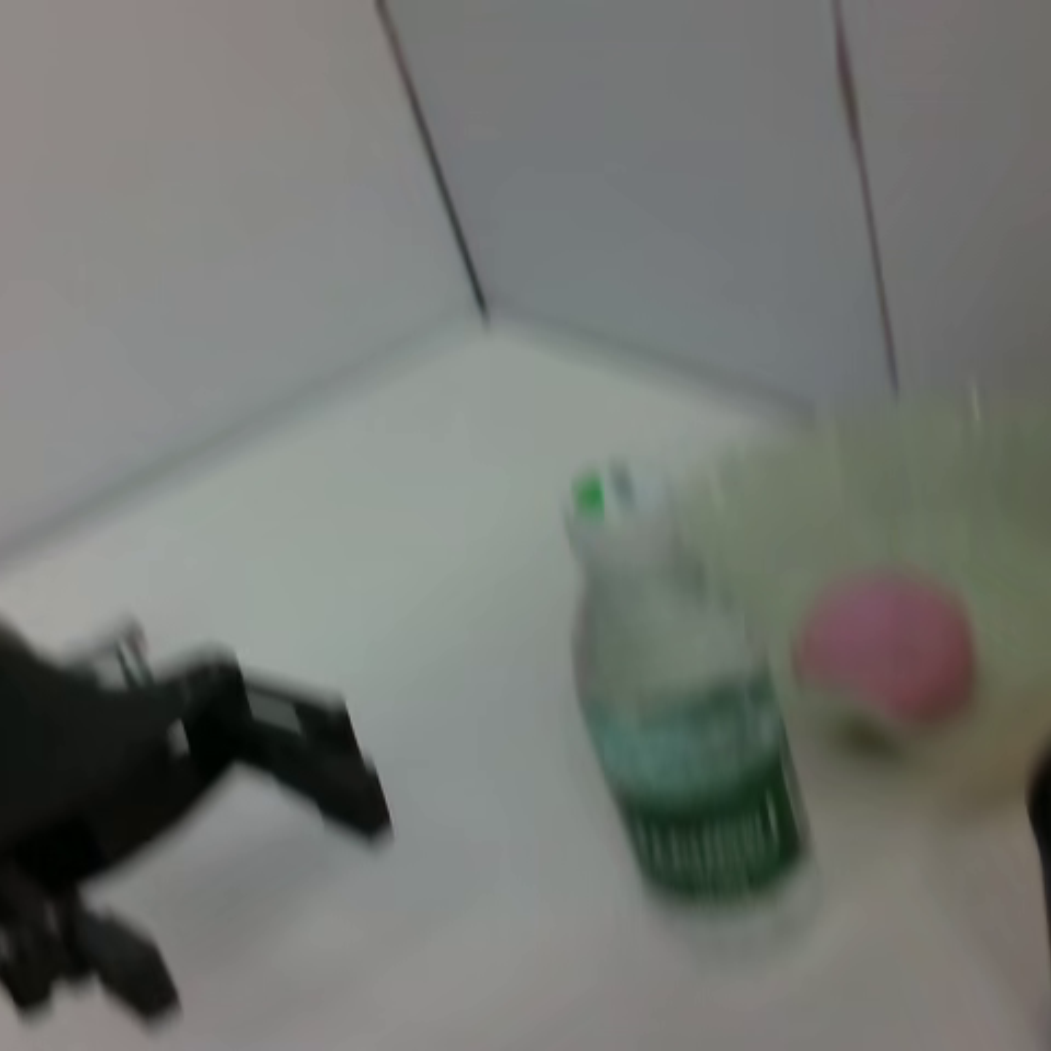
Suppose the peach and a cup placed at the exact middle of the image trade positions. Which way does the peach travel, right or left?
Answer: left
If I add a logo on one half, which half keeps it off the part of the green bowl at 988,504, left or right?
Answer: left
